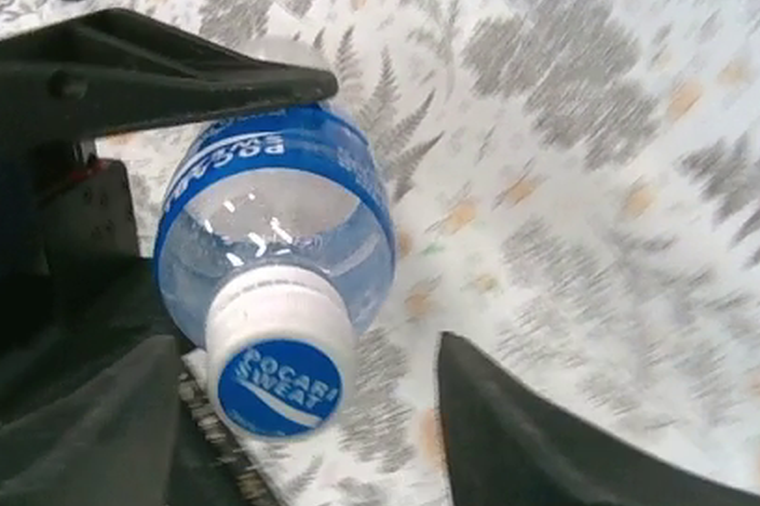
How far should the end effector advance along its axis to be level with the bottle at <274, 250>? Roughly 2.7 centimetres
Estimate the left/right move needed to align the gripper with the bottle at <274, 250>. 0.8 centimetres to the left
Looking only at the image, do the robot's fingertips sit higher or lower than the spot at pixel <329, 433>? Higher
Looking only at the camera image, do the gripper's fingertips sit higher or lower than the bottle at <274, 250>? Lower
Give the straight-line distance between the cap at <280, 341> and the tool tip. Roughly 1.1 centimetres
